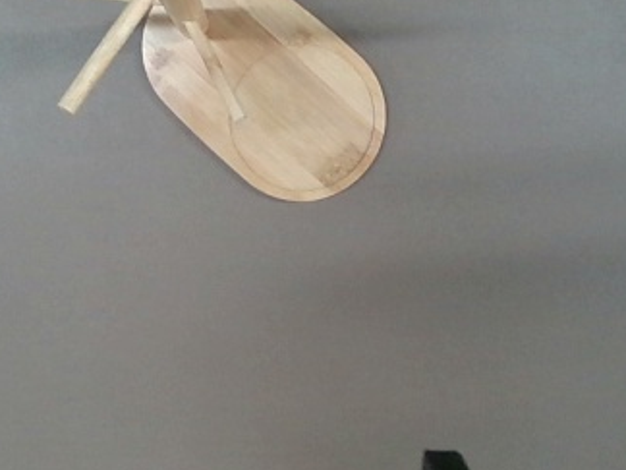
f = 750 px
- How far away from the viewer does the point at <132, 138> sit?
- 61.3 centimetres
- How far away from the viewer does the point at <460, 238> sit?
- 65.5 centimetres
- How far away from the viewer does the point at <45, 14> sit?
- 59.1 centimetres
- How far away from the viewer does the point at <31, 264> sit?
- 62.0 centimetres
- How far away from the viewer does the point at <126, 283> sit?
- 63.1 centimetres
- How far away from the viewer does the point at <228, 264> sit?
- 63.8 centimetres
